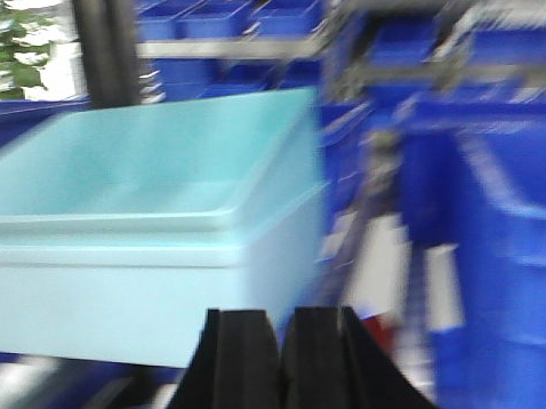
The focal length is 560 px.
The surface at column 166, row 319 and the surface at column 408, row 182: which is further from the camera? surface at column 408, row 182
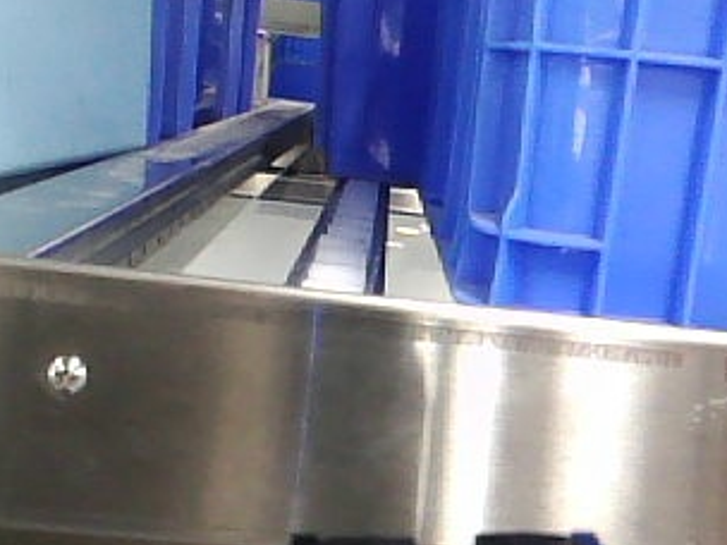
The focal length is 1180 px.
The surface at column 46, row 297 and the surface at column 642, row 297: which is further from the camera? surface at column 642, row 297
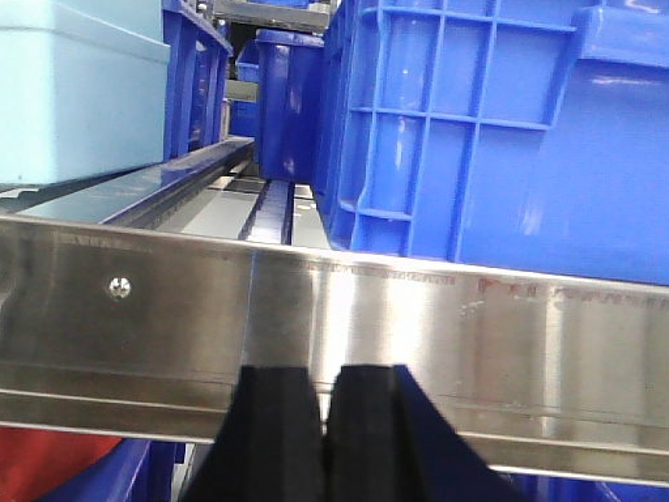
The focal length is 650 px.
The surface at column 277, row 60 and the surface at column 516, row 147: which is further from the camera? surface at column 277, row 60
